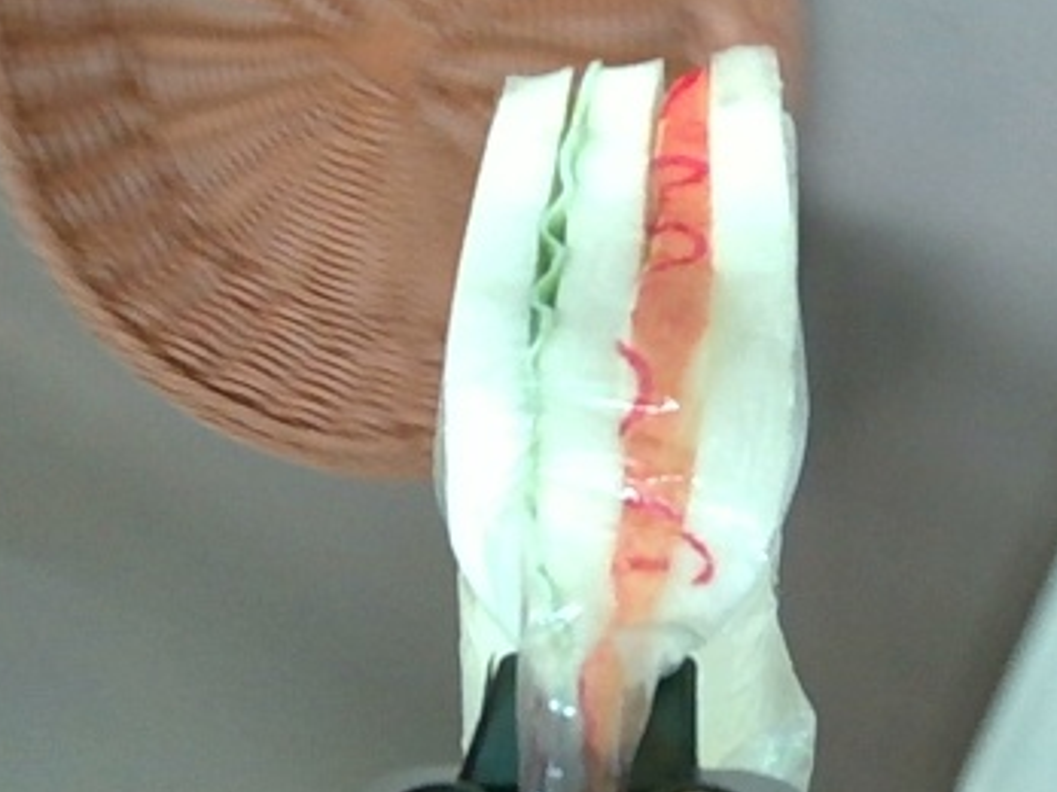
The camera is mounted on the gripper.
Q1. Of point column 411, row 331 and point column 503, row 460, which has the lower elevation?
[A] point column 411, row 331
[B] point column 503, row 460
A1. [A] point column 411, row 331

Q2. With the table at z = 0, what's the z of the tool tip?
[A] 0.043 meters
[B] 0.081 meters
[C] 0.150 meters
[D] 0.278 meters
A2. [D] 0.278 meters

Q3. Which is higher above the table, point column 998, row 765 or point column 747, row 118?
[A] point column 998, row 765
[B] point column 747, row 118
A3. [B] point column 747, row 118

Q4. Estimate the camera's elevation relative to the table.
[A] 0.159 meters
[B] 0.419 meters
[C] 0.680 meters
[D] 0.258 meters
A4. [B] 0.419 meters

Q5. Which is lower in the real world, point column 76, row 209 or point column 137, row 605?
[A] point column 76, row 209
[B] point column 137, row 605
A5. [B] point column 137, row 605

